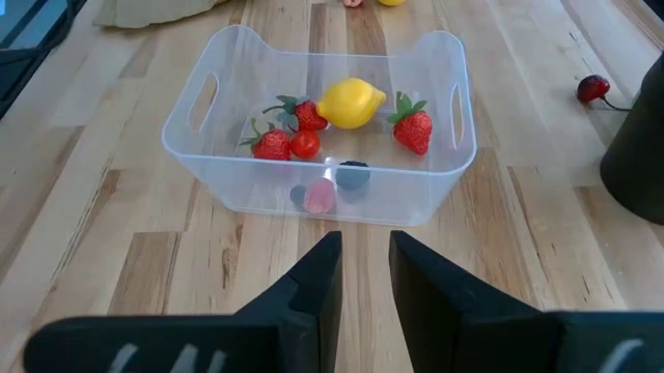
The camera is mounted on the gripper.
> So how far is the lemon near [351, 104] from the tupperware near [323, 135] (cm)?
4.9 cm
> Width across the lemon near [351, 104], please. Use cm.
4.5 cm
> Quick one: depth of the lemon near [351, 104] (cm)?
27.6 cm
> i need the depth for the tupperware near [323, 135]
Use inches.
12.4 in
